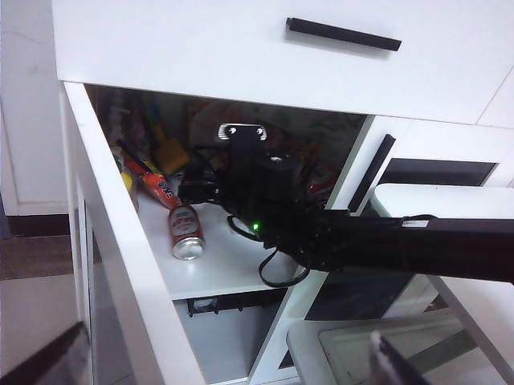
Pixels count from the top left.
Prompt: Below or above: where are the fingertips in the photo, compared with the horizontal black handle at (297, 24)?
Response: Below

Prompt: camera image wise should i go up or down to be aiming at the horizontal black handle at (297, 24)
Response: Up

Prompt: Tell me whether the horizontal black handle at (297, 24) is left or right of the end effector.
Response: Right

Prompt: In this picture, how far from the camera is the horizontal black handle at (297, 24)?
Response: 0.39 metres

